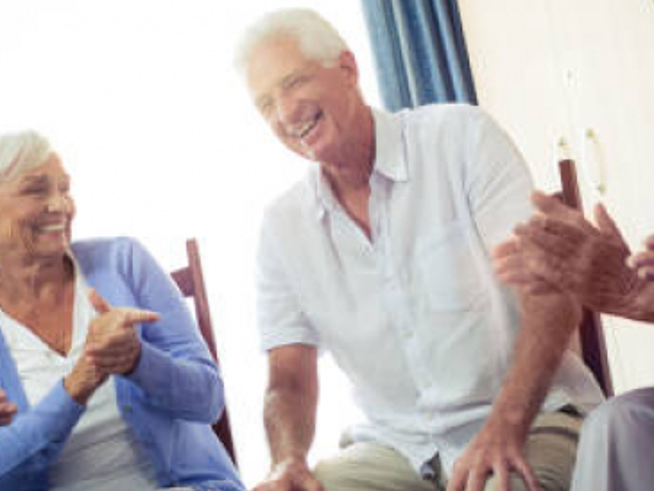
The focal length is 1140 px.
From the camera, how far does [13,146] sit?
2.16 m

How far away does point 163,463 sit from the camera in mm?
2016

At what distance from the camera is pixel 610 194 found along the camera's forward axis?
3339 millimetres

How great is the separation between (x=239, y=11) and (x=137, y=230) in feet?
2.66

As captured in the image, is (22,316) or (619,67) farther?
(619,67)

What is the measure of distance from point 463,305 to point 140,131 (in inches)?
76.4

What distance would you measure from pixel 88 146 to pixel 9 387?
5.14 feet

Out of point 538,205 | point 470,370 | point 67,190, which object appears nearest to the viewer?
point 538,205

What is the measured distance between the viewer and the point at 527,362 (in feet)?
5.64

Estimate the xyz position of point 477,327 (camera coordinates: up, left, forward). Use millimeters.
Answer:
(-133, -246, 1861)

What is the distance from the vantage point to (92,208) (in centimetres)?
350

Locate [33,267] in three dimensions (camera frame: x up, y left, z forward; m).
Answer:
(-0.04, 0.55, 2.16)

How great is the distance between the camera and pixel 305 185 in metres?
2.05

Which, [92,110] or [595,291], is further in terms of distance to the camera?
[92,110]

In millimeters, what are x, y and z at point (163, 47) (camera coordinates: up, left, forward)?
(636, 523, 3641)

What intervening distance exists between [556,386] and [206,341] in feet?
2.60

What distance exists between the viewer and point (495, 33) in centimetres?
381

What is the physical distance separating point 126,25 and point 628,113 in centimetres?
158

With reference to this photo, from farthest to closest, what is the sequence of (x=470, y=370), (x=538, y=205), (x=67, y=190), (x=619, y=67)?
1. (x=619, y=67)
2. (x=67, y=190)
3. (x=470, y=370)
4. (x=538, y=205)

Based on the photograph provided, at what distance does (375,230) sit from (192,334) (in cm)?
43

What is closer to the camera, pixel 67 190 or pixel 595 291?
pixel 595 291

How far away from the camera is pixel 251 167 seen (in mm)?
3707

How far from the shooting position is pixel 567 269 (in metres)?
1.52
